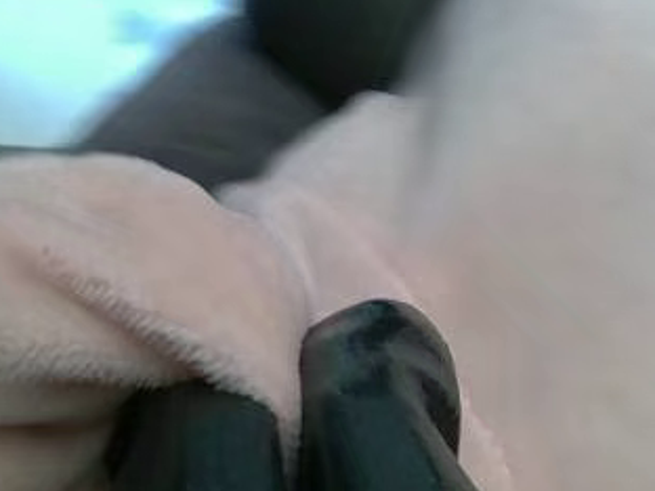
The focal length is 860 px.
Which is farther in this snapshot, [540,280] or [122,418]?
[540,280]

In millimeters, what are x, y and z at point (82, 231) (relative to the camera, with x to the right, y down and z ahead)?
(-23, -1, 78)

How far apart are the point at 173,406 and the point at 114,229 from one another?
0.061ft

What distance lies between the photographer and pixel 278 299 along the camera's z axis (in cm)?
8.4

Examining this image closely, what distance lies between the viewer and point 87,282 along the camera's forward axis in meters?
0.073

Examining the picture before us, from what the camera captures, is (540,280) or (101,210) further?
(540,280)

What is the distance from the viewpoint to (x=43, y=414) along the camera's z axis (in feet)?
0.251

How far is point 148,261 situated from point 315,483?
2.5 centimetres

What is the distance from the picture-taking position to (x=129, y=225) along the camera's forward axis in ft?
0.261

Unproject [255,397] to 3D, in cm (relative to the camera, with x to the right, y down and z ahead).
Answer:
(-0.6, 1.3, 7.2)

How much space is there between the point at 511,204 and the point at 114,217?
0.066 m

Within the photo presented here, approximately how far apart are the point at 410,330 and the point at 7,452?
4.1cm

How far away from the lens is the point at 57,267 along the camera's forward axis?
7.4 cm

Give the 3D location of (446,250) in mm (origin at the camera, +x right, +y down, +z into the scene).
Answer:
(16, 1, 121)

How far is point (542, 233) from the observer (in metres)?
0.126

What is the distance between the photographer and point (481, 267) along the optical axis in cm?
12.0

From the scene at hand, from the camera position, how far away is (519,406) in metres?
0.111

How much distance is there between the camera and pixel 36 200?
8.1 centimetres
